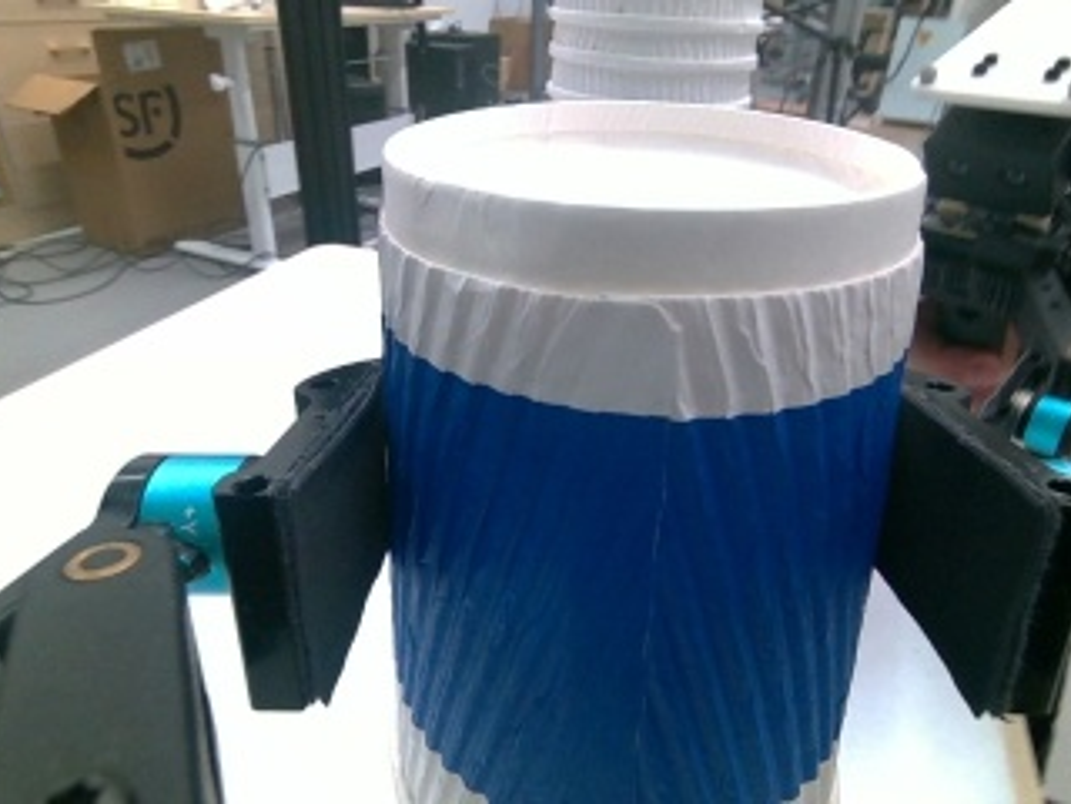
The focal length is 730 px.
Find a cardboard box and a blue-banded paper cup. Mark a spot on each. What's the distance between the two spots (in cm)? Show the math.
Cardboard box: pixel (145, 135), depth: about 222.4 cm
Blue-banded paper cup: pixel (650, 259), depth: about 6.2 cm
Difference in the image plane: about 150.7 cm
Depth difference = 222.4 - 6.2 = 216.2 cm
Total distance = sqrt(difference in the image plane^2 + depth difference^2) = sqrt(150.7^2 + 216.2^2) = 263.5 cm
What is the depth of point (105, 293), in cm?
208.7
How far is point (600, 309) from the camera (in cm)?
6.3
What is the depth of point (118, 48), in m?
2.080
